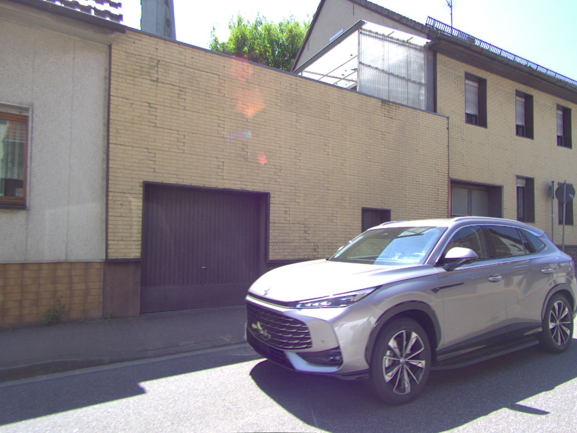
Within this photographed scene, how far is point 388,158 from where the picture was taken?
871cm

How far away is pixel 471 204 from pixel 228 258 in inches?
331

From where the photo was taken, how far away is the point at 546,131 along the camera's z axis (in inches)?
510

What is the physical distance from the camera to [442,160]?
977 centimetres

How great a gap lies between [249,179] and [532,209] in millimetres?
10699

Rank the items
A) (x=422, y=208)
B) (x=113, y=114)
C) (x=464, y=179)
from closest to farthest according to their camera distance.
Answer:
(x=113, y=114), (x=422, y=208), (x=464, y=179)

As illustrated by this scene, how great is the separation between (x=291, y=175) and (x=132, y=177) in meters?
3.04

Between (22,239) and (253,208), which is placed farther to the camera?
(253,208)

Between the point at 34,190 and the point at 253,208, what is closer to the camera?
the point at 34,190

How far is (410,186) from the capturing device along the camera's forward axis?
9.12m

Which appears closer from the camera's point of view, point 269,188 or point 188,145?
point 188,145

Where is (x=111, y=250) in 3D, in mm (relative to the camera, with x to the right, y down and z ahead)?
(-2784, 507, 5484)

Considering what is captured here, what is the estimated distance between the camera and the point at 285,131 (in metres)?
7.23

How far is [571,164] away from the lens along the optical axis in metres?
13.8

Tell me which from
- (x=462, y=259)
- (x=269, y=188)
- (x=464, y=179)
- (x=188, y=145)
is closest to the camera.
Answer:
(x=462, y=259)

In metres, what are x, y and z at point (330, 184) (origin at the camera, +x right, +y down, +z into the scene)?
(0.92, -0.69, 7.90)

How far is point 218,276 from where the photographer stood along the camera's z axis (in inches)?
265

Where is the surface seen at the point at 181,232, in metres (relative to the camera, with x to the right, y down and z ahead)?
(-1.96, 0.28, 6.41)

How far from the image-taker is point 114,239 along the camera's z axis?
549 cm

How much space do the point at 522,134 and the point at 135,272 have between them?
41.9ft

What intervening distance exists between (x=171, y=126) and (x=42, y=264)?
283 centimetres

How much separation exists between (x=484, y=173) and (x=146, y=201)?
32.4 feet

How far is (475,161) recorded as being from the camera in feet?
35.8
